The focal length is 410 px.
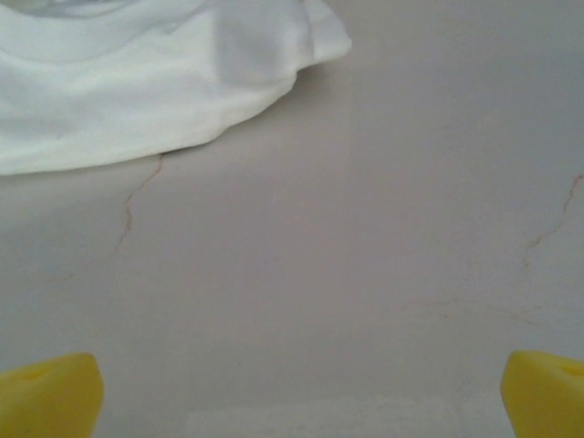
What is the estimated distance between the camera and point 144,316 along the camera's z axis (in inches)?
6.45

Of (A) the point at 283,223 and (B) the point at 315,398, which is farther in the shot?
(A) the point at 283,223

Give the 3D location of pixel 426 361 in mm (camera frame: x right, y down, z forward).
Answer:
(48, 51, 144)

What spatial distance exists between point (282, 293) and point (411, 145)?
4.21 inches

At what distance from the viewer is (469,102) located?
9.05 inches

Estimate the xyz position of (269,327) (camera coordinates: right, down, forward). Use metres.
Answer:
(-0.009, 0.042, 0.157)

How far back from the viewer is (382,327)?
0.153 meters

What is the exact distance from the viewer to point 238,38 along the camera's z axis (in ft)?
0.698

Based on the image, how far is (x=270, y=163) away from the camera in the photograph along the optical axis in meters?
0.212

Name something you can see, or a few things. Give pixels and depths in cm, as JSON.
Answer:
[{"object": "t-shirt", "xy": [119, 80], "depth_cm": 21.2}]

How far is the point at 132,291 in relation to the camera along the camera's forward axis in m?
0.172

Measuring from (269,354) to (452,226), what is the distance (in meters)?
0.097

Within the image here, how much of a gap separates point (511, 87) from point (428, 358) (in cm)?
17.6

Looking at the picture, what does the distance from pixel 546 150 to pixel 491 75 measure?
2.65 inches

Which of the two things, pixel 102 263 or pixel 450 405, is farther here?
pixel 102 263

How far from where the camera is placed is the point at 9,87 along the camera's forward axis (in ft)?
0.703

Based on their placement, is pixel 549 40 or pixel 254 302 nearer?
pixel 254 302

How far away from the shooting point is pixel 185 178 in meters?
0.211
